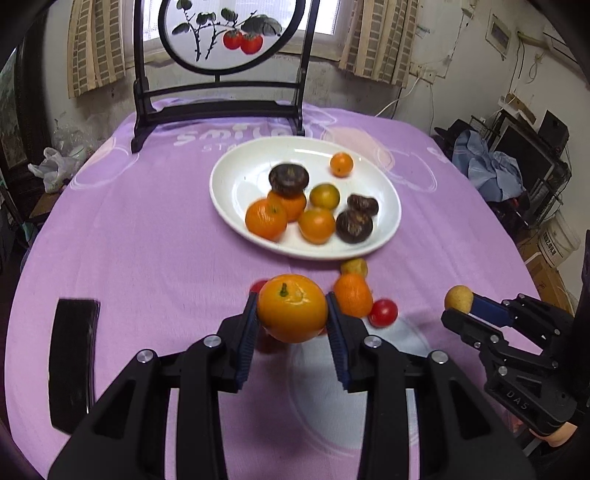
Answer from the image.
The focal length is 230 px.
[request] The white plate seen at (384,236) and the orange seen at (292,308): distance? Round it.
[reply] 7 inches
[request] distance from camera to the orange seen at (292,308)? Round it.
[reply] 4 inches
[request] quick check: the white plate seen at (384,236) or point (359,64) closer to cam?
[reply] The white plate seen at (384,236)
[request] Give me the direct distance from point (329,230) to point (202,134). Round it.
[reply] 13 inches
[request] point (329,230) vs point (287,297), which is further away
[reply] Point (329,230)
